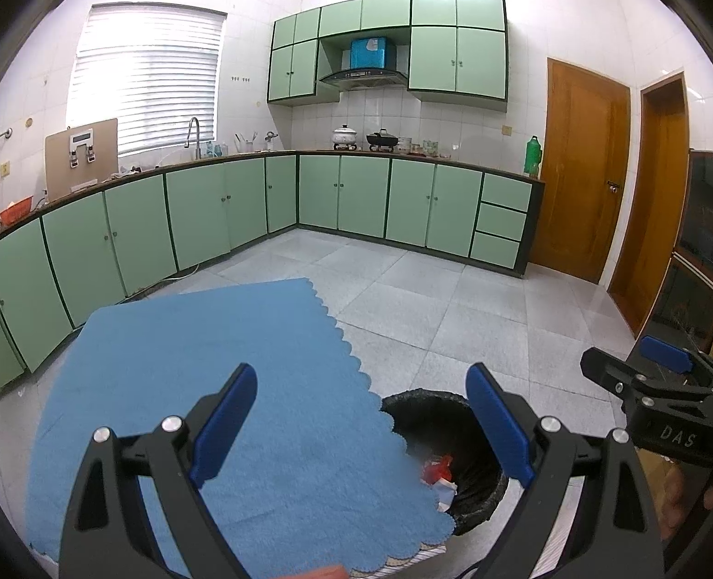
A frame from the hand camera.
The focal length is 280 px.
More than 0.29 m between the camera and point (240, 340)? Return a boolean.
true

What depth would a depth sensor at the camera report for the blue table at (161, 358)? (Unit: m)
0.37

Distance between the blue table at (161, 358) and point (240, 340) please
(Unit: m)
0.14

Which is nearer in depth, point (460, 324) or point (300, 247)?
point (460, 324)

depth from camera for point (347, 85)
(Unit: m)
2.24

